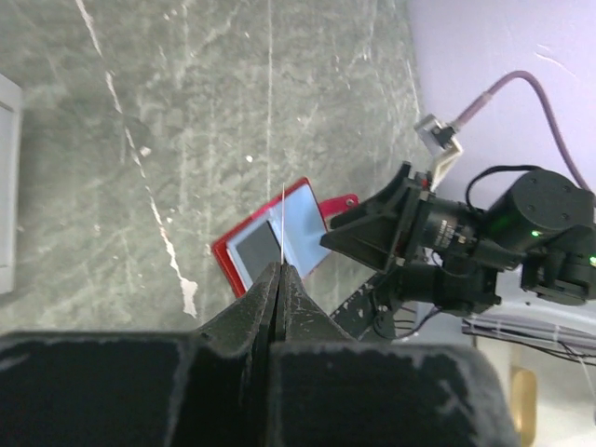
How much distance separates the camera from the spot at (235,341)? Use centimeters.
Estimated at 7.3 centimeters.
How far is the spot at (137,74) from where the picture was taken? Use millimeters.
Approximately 295 millimeters.
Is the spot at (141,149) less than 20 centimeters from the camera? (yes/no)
no
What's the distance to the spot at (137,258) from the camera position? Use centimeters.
About 29.4 centimeters from the camera.
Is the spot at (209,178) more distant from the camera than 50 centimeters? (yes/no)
no
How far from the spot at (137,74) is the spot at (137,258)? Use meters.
About 0.150 meters, straight-line.
